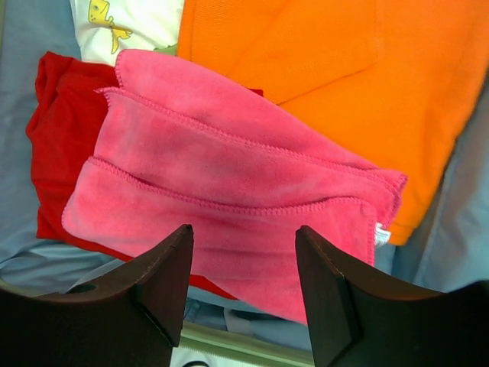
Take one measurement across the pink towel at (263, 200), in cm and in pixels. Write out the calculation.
True span ≈ 24.8 cm
Endpoints: (98, 136), (374, 244)
Span in pixels = √((374 − 98)² + (244 − 136)²) = 296 px
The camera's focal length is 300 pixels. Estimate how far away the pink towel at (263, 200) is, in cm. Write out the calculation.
Depth = focal length × true span / span in pixels = 300 × 24.8 / 296 = 25.1 cm
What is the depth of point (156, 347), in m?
0.087
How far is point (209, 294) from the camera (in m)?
0.274
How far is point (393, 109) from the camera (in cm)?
25.7
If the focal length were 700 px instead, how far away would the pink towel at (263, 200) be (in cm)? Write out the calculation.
Depth = focal length × true span / span in pixels = 700 × 24.8 / 296 = 58.6 cm
